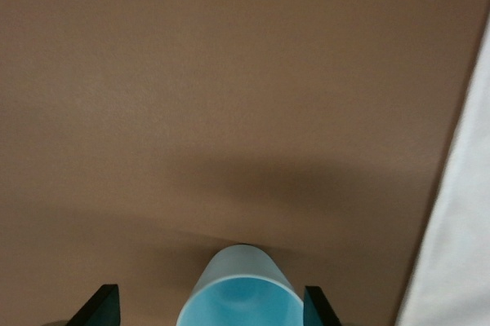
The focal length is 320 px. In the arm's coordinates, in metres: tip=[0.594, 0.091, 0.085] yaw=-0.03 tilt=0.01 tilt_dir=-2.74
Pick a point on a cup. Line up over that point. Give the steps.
Cup: at (240, 322)
Spot straight below the gripper: (217, 265)
Error right in the picture: about 0.015 m
Error up in the picture: about -0.047 m
Picture right, in the arm's axes = (cos(yaw), sin(yaw)) = (cos(-0.03), sin(-0.03)) = (1.000, -0.030)
Picture up, in the arm's axes = (-sin(yaw), cos(yaw)) = (0.030, 1.000)
Move = error right * picture right + error up * picture up = 0.015 * (1.000, -0.030) + (-0.047) * (0.030, 1.000) = (0.014, -0.047) m
New position = tip + move = (0.594, 0.091) + (0.014, -0.047) = (0.608, 0.044) m
Length of the move = sqrt(0.014^2 + (-0.047)^2) = 0.049 m
Already lined up (within 0.02 m)? 0.049 >= 0.02, so no
